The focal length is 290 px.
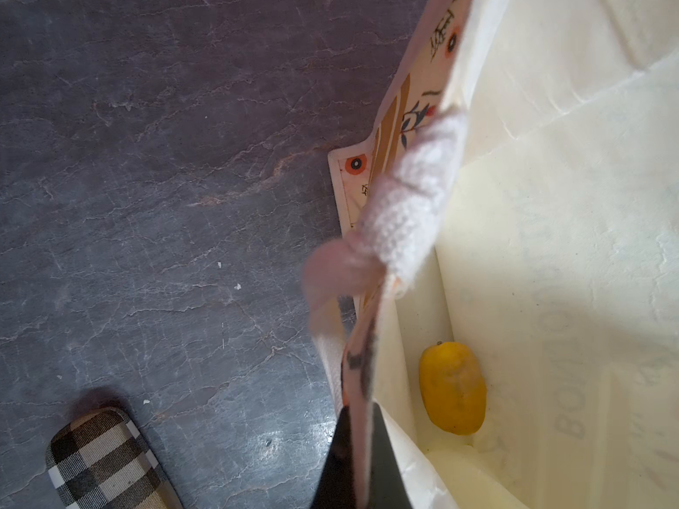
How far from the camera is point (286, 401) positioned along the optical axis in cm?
31.6

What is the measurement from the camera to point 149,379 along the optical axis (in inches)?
12.13

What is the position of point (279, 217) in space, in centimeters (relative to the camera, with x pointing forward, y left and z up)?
(32.7, 6.4, 3.8)

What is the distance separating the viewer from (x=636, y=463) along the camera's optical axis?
20.5cm

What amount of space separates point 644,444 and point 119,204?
1.634 ft

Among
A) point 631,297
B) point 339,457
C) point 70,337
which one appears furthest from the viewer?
point 70,337

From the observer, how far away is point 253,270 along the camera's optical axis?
32.2cm

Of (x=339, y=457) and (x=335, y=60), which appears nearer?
(x=339, y=457)

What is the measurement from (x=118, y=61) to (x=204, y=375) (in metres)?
0.323

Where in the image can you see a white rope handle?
[410, 207]

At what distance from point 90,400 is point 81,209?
6.99 inches

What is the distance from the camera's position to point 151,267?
0.315 m

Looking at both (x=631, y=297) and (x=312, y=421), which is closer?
(x=631, y=297)

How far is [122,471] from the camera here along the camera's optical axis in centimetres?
27.2

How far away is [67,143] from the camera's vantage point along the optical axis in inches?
12.49

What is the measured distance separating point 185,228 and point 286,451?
243mm

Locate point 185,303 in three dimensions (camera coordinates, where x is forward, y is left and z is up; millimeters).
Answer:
(315, 159, -47)

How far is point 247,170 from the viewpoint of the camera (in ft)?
1.076
